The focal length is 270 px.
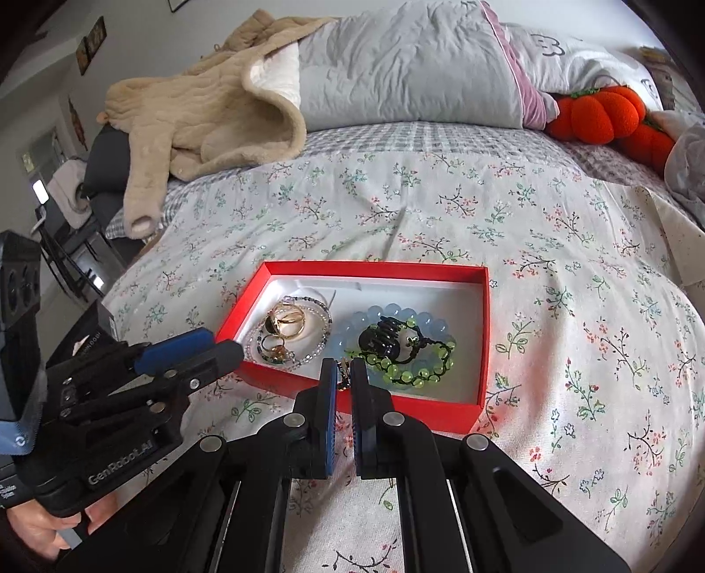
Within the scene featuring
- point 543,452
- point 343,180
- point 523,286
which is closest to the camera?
point 543,452

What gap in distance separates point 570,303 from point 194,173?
94.6 cm

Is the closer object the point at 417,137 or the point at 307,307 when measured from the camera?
the point at 307,307

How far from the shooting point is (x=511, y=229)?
284mm

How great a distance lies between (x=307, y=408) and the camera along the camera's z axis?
84 mm

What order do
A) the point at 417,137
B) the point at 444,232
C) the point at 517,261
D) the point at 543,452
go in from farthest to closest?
the point at 417,137, the point at 444,232, the point at 517,261, the point at 543,452

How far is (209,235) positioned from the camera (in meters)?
0.436

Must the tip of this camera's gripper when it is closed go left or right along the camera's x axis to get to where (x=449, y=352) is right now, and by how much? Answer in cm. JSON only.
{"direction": "right", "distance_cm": 5.3}

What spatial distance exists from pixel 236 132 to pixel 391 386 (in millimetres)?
857

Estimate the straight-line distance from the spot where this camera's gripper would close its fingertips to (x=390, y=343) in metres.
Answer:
0.035

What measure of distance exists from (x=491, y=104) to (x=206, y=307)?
0.675 meters

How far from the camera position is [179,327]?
10.95 inches

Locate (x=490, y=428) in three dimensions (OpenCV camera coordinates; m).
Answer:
(0.092, 0.083, 0.138)

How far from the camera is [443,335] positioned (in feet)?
0.493

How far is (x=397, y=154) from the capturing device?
37.7cm

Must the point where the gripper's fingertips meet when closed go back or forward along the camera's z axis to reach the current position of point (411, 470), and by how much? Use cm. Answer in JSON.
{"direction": "back", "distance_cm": 7.4}

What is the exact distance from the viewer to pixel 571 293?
18.1 cm

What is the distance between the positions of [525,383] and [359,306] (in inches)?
5.30

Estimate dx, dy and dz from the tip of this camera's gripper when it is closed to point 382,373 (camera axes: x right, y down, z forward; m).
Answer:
(0.020, 0.005, 0.015)

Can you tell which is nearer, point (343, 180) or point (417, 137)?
point (343, 180)

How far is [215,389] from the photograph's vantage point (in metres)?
0.214

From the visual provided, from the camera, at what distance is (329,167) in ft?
1.356

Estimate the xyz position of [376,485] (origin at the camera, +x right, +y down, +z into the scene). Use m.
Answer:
(0.019, 0.113, 0.133)

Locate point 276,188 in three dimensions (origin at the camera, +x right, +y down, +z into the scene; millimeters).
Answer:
(-122, -195, 449)

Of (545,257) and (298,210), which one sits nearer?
(545,257)

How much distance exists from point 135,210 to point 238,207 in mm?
470

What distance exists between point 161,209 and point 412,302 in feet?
2.803
